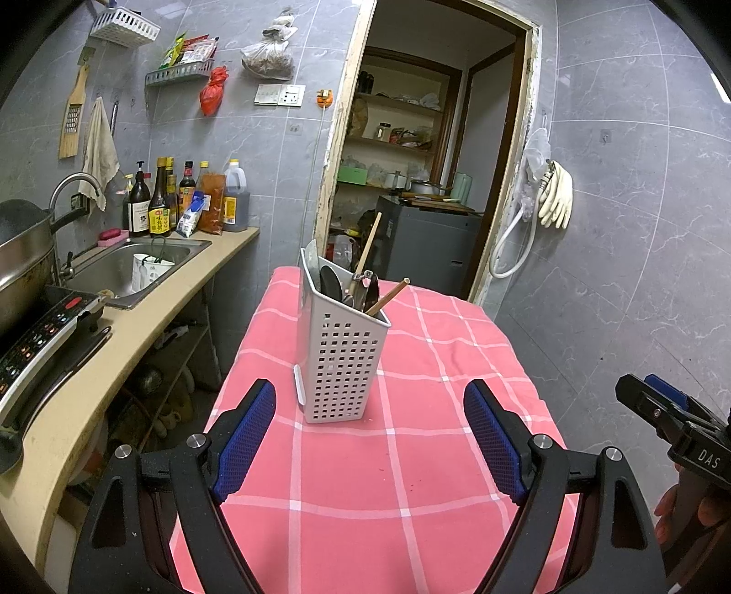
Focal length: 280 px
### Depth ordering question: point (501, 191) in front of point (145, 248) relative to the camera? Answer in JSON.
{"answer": false}

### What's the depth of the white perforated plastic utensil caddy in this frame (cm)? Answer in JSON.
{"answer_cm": 25.5}

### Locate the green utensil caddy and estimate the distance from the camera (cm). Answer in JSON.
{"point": null, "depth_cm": null}

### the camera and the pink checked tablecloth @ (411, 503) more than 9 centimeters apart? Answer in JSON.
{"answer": true}

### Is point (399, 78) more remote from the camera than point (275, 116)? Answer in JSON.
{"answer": true}

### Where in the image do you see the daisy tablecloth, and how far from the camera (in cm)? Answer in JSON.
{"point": null, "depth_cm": null}

